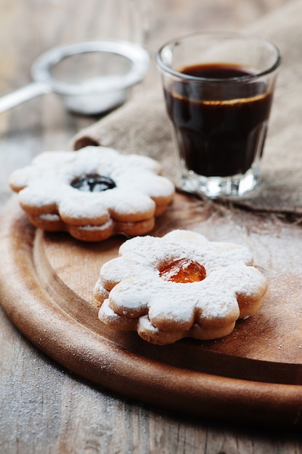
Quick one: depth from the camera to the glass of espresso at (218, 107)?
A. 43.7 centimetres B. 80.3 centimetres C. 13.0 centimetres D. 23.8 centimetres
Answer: A.
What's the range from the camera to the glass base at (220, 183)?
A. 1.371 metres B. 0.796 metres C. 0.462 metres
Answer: C.
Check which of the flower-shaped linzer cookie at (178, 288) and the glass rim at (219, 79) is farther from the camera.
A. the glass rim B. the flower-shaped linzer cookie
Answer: A.
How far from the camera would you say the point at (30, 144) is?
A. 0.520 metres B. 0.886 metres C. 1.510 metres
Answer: A.
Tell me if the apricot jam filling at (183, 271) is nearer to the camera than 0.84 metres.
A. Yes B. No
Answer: A.
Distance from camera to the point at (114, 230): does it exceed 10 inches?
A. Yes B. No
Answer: A.
